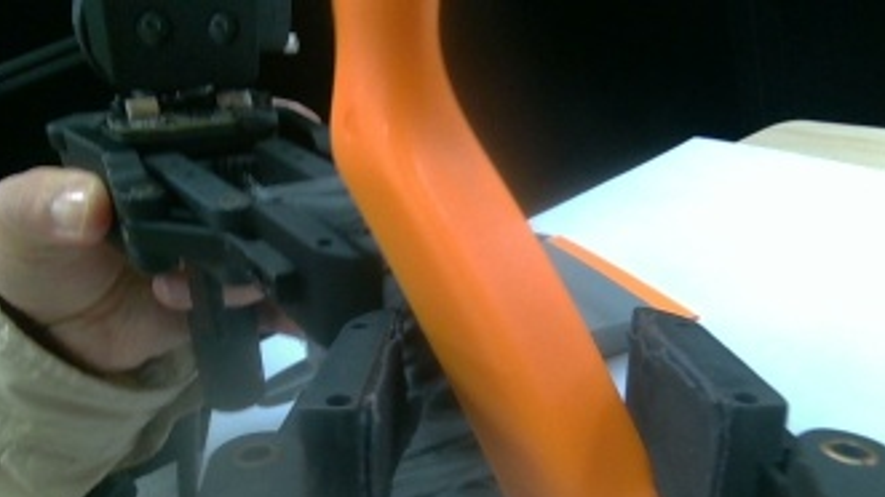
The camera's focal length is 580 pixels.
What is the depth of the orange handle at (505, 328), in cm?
9.0
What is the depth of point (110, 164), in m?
0.142
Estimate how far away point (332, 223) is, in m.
0.128
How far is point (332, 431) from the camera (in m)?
0.069
